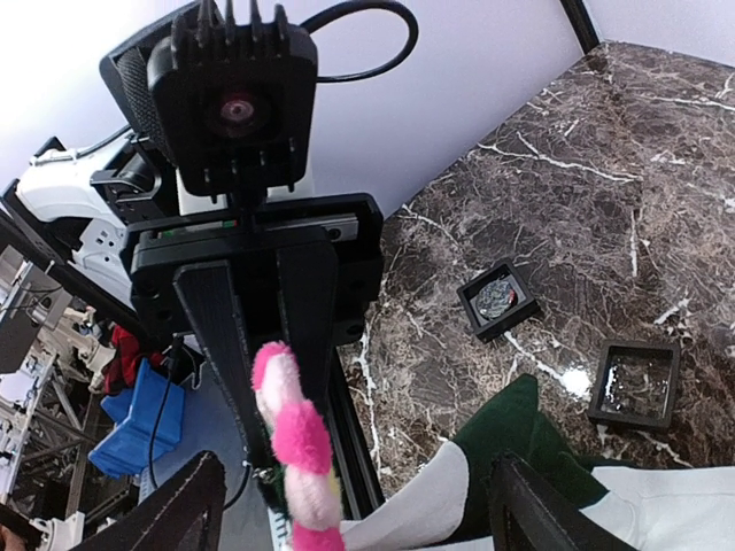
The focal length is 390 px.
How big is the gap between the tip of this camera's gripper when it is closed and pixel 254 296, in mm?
73

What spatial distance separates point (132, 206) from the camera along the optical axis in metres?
0.22

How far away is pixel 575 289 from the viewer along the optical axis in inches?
13.58

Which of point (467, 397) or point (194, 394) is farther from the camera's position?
point (194, 394)

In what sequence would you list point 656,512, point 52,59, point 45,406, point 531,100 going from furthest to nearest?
1. point 45,406
2. point 531,100
3. point 52,59
4. point 656,512

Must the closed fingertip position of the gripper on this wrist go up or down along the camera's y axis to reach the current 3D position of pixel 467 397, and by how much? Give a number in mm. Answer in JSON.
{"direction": "down", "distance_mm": 65}

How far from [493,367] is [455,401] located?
0.05 meters

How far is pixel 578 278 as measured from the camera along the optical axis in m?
0.35

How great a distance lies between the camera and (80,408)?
9.347ft

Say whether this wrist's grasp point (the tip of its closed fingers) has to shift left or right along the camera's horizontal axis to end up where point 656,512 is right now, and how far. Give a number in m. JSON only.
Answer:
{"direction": "right", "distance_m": 0.210}

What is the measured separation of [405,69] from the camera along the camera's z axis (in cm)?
55.4

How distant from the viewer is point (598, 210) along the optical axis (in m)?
0.38

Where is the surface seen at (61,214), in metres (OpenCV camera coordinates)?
(-0.283, -0.059, 0.300)

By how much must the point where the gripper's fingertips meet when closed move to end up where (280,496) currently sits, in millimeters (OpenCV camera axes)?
(-21, 8, 0)

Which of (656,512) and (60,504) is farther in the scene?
(60,504)

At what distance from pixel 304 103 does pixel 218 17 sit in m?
0.03

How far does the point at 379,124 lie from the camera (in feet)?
1.92

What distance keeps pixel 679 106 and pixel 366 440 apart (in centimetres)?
57.3

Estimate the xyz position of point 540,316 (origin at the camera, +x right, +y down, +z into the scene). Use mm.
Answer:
(180, 40, 357)

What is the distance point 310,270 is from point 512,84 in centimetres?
64.9

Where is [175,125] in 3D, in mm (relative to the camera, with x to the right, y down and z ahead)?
(-41, -34, 77)

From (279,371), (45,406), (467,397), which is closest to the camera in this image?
(279,371)

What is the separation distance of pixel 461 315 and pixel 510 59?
477 mm

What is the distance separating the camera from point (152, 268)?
0.12 m

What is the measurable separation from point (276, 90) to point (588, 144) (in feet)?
1.65

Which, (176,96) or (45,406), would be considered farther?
(45,406)

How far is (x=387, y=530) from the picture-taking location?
127 millimetres
